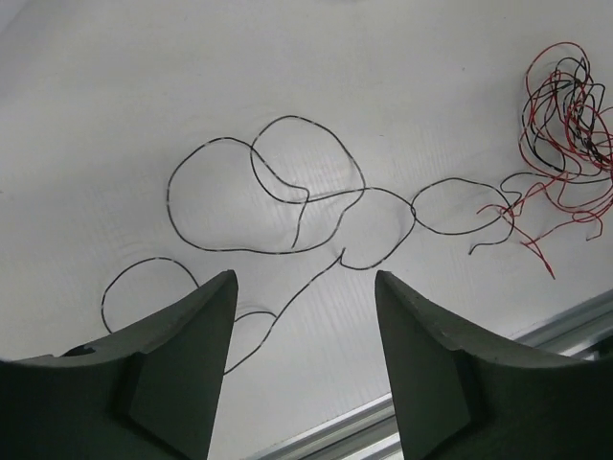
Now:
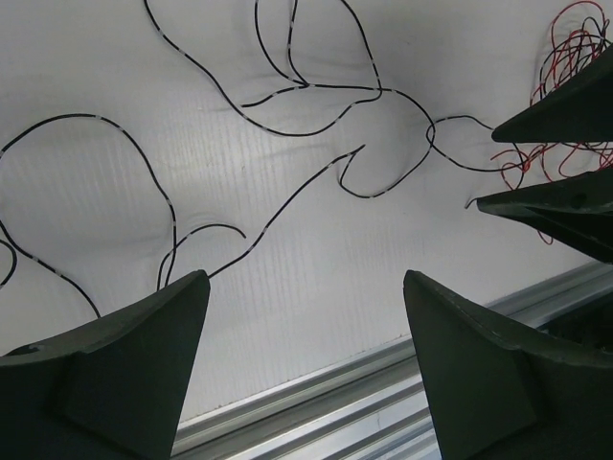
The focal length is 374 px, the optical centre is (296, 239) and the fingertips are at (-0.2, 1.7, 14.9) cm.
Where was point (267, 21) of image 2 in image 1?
[262, 166]
